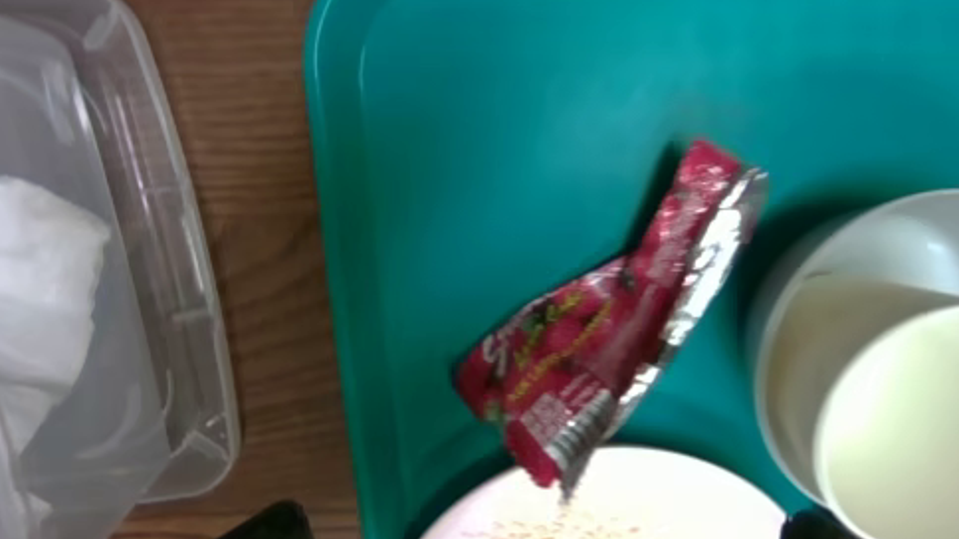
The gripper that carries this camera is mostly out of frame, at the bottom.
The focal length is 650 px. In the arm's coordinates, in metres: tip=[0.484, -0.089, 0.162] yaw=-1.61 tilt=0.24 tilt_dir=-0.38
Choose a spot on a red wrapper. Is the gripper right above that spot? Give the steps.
Red wrapper: pixel (553, 377)
Spot straight below the gripper: (515, 300)
Gap right in the picture ≈ 0.013 m
Gap up in the picture ≈ -0.025 m
Picture right, in the arm's axes = (cos(yaw), sin(yaw)) = (cos(-1.61), sin(-1.61)) = (-0.039, -0.999)
Picture up, in the arm's axes = (-sin(yaw), cos(yaw)) = (0.999, -0.039)
Move = gap right × picture right + gap up × picture up = 0.013 × (-0.039, -0.999) + (-0.025) × (0.999, -0.039) = (-0.025, -0.012) m
Goal = tip + move = (0.484, -0.089) + (-0.025, -0.012) = (0.459, -0.101) m
Length of the move = √((-0.025)² + (-0.012)²) = 0.028 m
Lined up (within 0.02 m)? 0.028 ≥ 0.02, so no
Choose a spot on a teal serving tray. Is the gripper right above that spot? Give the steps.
Teal serving tray: pixel (896, 72)
Spot straight below the gripper: (515, 300)
Gap right in the picture ≈ 0.142 m
Gap up in the picture ≈ 0.087 m
Picture right, in the arm's axes = (cos(yaw), sin(yaw)) = (cos(-1.61), sin(-1.61)) = (-0.039, -0.999)
Picture up, in the arm's axes = (-sin(yaw), cos(yaw)) = (0.999, -0.039)
Move = gap right × picture right + gap up × picture up = 0.142 × (-0.039, -0.999) + 0.087 × (0.999, -0.039) = (0.081, -0.145) m
Goal = tip + move = (0.484, -0.089) + (0.081, -0.145) = (0.565, -0.234) m
Length of the move = √(0.081² + (-0.145)²) = 0.166 m
Lined up (within 0.02 m)? 0.166 ≥ 0.02, so no
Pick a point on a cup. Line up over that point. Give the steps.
Cup: pixel (932, 385)
Spot straight below the gripper: (515, 300)
Gap right in the picture ≈ 0.115 m
Gap up in the picture ≈ -0.007 m
Picture right, in the arm's axes = (cos(yaw), sin(yaw)) = (cos(-1.61), sin(-1.61)) = (-0.039, -0.999)
Picture up, in the arm's axes = (-sin(yaw), cos(yaw)) = (0.999, -0.039)
Move = gap right × picture right + gap up × picture up = 0.115 × (-0.039, -0.999) + (-0.007) × (0.999, -0.039) = (-0.011, -0.115) m
Goal = tip + move = (0.484, -0.089) + (-0.011, -0.115) = (0.473, -0.204) m
Length of the move = √((-0.011)² + (-0.115)²) = 0.116 m
Lined up to begin with (within 0.02 m)? 0.116 ≥ 0.02, so no
